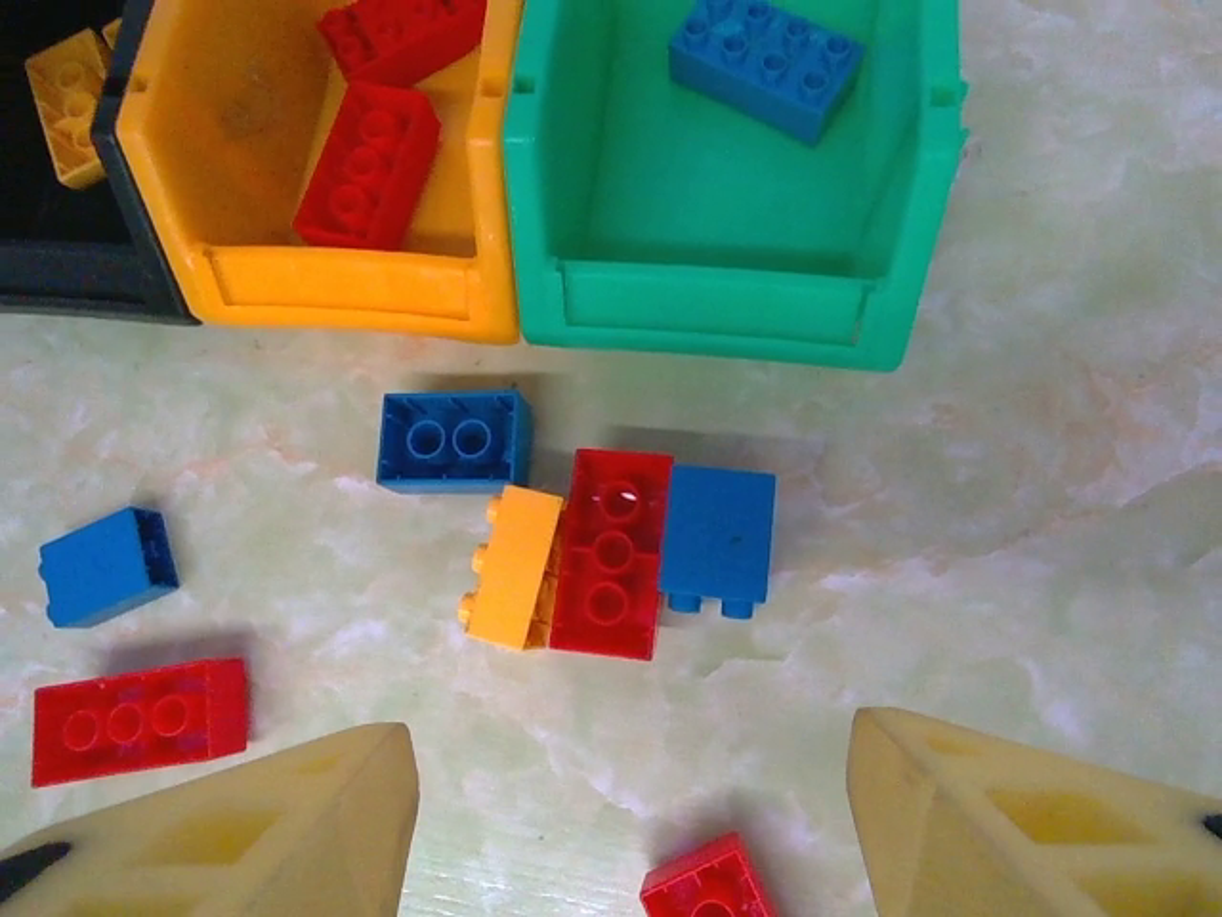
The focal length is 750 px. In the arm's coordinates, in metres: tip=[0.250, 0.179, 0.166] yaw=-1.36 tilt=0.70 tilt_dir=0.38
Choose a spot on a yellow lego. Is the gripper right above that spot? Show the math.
Yellow lego: pixel (512, 566)
Spot straight below the gripper: (700, 690)
Offset right in the image: about -0.053 m
Offset up in the image: about 0.039 m
Image right, in the arm's axes = (cos(yaw), sin(yaw)) = (cos(-1.36), sin(-1.36)) = (0.209, -0.978)
Image up, in the arm's axes = (-sin(yaw), cos(yaw)) = (0.978, 0.209)
Move = offset right * image right + offset up * image up = -0.053 * (0.209, -0.978) + 0.039 * (0.978, 0.209) = (0.027, 0.060) m
Target = tip + move = (0.250, 0.179) + (0.027, 0.060) = (0.277, 0.239) m
Distance to move = sqrt(0.027^2 + 0.060^2) = 0.066 m
Lined up (within 0.02 m)? 0.066 >= 0.02, so no
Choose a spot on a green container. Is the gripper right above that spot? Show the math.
Green container: pixel (726, 306)
Spot straight below the gripper: (700, 690)
Offset right in the image: about 0.016 m
Offset up in the image: about 0.114 m
Image right, in the arm's axes = (cos(yaw), sin(yaw)) = (cos(-1.36), sin(-1.36)) = (0.209, -0.978)
Image up, in the arm's axes = (-sin(yaw), cos(yaw)) = (0.978, 0.209)
Move = offset right * image right + offset up * image up = 0.016 * (0.209, -0.978) + 0.114 * (0.978, 0.209) = (0.115, 0.008) m
Target = tip + move = (0.250, 0.179) + (0.115, 0.008) = (0.365, 0.187) m
Distance to move = sqrt(0.115^2 + 0.008^2) = 0.115 m
Lined up (within 0.02 m)? 0.115 >= 0.02, so no
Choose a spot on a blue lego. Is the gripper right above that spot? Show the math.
Blue lego: pixel (768, 62)
Spot straight below the gripper: (700, 690)
Offset right in the image: about 0.038 m
Offset up in the image: about 0.215 m
Image right, in the arm's axes = (cos(yaw), sin(yaw)) = (cos(-1.36), sin(-1.36)) = (0.209, -0.978)
Image up, in the arm's axes = (-sin(yaw), cos(yaw)) = (0.978, 0.209)
Move = offset right * image right + offset up * image up = 0.038 * (0.209, -0.978) + 0.215 * (0.978, 0.209) = (0.218, 0.008) m
Target = tip + move = (0.250, 0.179) + (0.218, 0.008) = (0.468, 0.187) m
Distance to move = sqrt(0.218^2 + 0.008^2) = 0.218 m
Lined up (within 0.02 m)? 0.218 >= 0.02, so no
